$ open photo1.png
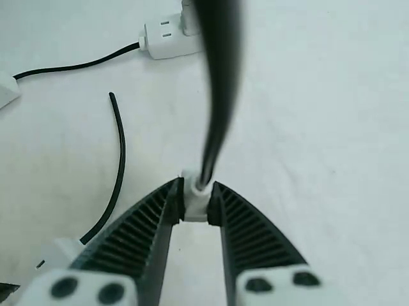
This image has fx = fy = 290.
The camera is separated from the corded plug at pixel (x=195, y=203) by 5.0 inches.
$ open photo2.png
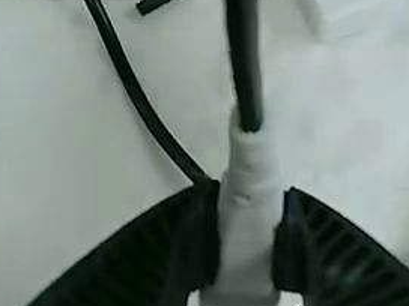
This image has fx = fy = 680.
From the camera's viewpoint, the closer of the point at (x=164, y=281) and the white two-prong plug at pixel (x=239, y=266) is the point at (x=164, y=281).
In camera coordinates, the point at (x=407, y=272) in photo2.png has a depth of 4.2 inches.
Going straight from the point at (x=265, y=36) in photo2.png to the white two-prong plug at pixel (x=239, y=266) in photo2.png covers 5.6 inches.
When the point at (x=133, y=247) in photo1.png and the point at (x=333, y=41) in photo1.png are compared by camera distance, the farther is the point at (x=333, y=41) in photo1.png.
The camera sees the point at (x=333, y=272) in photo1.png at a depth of 7.6 inches.
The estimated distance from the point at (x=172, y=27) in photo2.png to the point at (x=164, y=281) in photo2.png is 6.6 inches.
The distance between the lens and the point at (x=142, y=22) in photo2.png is 10.3 inches.
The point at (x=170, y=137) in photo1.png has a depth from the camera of 9.1 inches.
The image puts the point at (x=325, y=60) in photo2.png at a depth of 9.8 inches.
